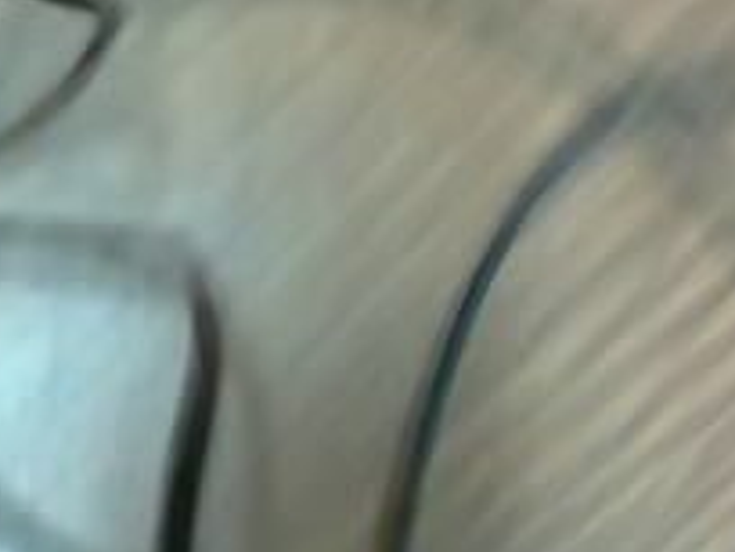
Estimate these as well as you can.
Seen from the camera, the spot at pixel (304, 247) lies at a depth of 29cm.
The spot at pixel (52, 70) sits 29cm from the camera.
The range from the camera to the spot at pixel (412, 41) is 30cm.
